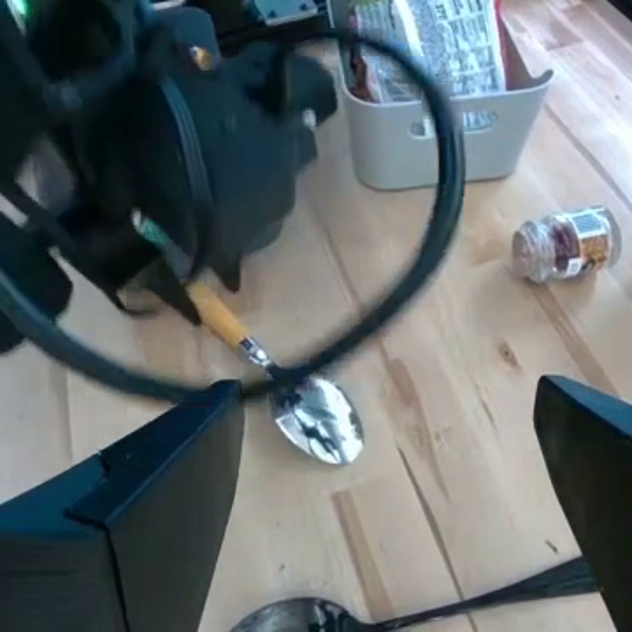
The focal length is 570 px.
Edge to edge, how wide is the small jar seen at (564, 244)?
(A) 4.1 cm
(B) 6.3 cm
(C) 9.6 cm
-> A
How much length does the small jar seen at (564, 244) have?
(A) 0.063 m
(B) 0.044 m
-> A
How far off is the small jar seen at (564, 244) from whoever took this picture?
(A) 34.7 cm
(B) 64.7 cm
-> A
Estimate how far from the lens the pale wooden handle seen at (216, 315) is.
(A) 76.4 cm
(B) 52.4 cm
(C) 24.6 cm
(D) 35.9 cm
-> D
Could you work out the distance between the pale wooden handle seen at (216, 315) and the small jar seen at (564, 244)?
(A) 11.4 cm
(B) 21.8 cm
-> B
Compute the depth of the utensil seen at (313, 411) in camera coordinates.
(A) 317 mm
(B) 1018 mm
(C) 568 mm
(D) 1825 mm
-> A
